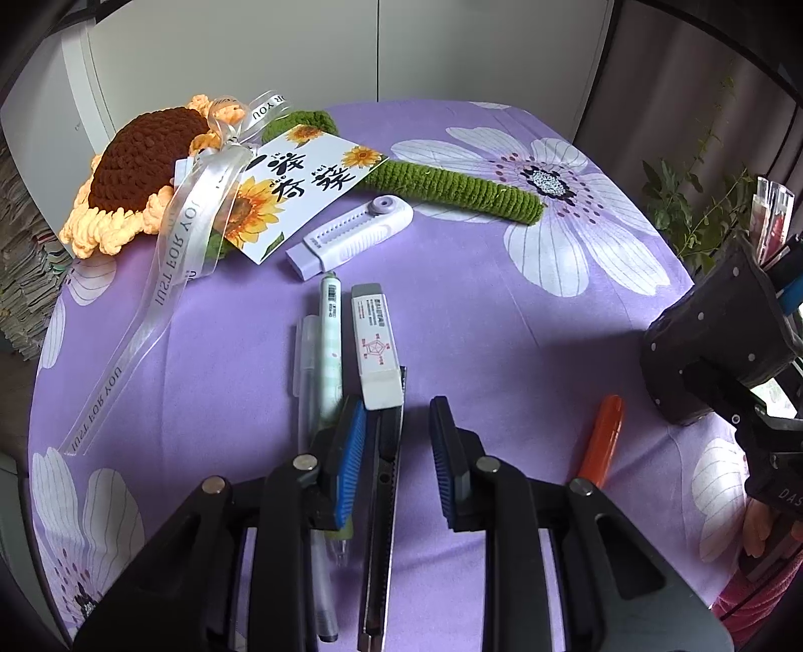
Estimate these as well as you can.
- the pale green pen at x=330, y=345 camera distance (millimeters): 128
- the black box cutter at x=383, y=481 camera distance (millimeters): 107
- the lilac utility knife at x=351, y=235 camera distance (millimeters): 159
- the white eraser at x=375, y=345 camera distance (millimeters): 127
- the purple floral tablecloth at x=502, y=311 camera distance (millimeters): 156
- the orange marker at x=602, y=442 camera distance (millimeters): 111
